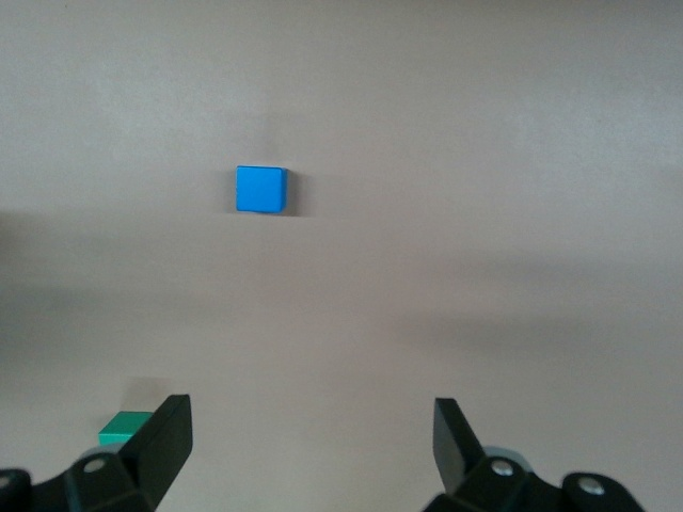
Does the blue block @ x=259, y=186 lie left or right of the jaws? left
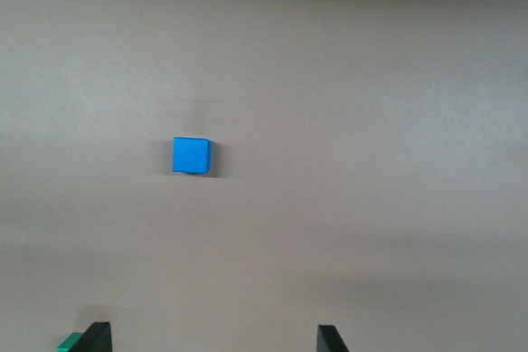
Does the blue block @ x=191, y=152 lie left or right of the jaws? left
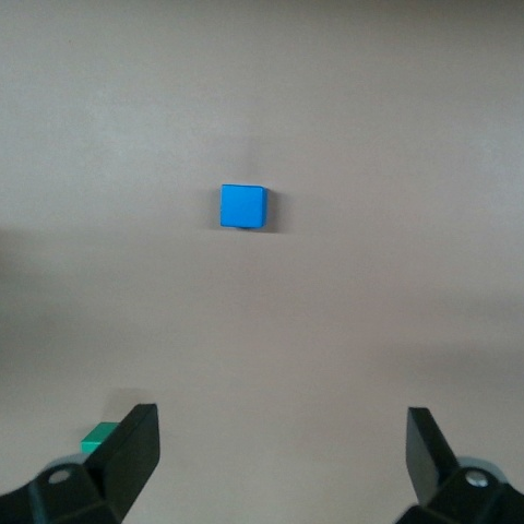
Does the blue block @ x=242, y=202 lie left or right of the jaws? left
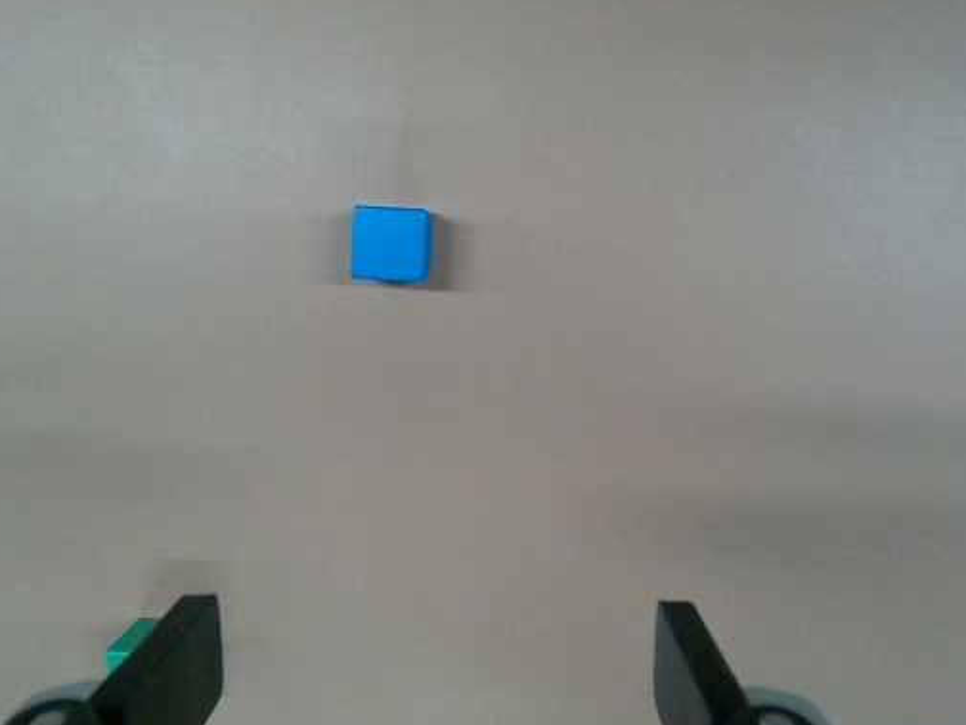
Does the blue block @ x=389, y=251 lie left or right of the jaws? left
